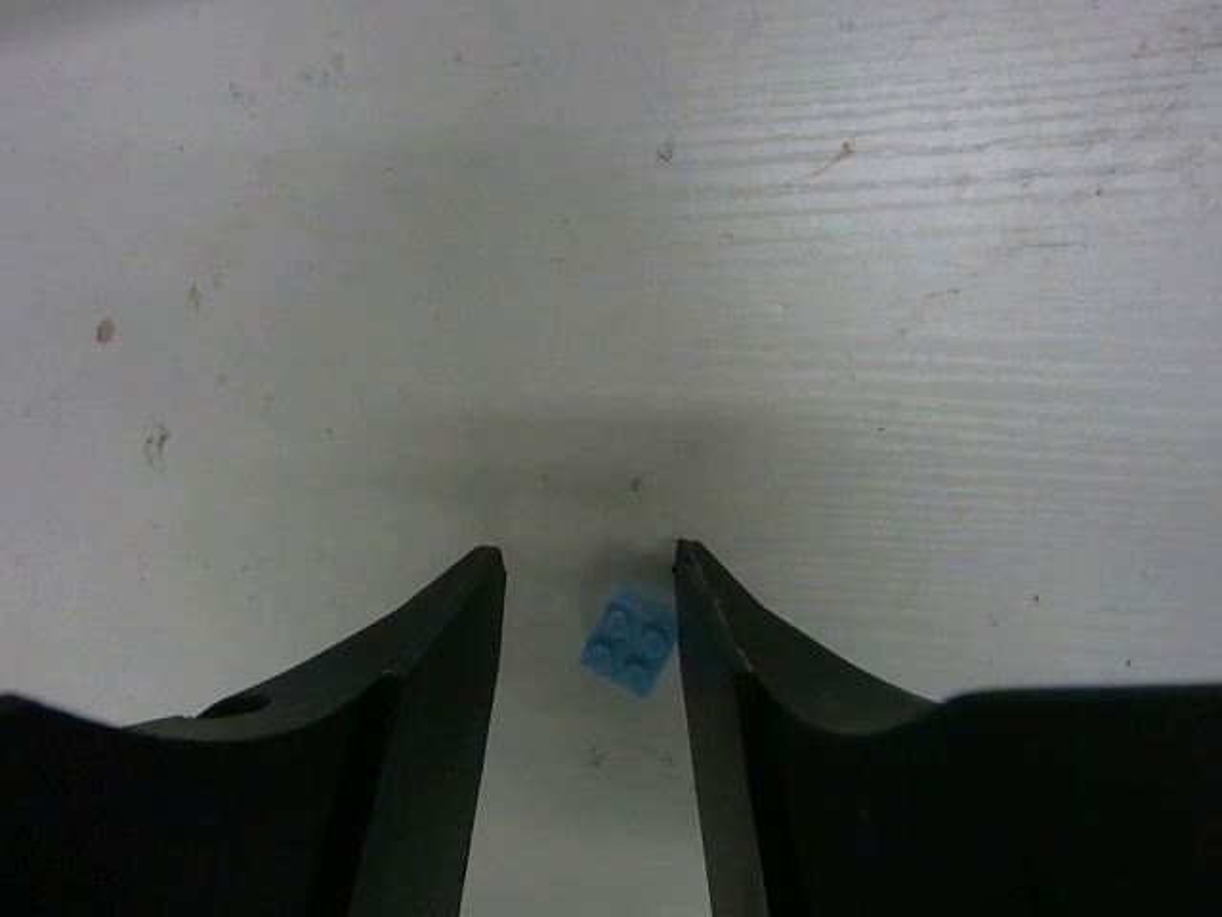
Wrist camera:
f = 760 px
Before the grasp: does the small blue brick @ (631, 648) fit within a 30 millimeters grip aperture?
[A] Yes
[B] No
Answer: [A] Yes
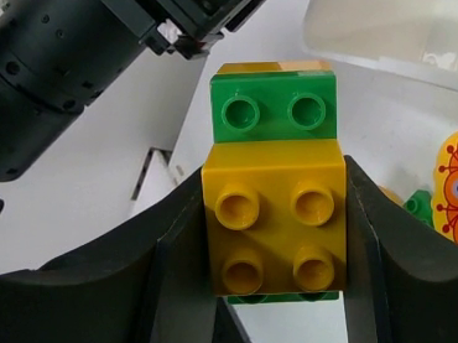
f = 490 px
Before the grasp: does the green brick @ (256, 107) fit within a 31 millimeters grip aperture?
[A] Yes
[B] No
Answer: [A] Yes
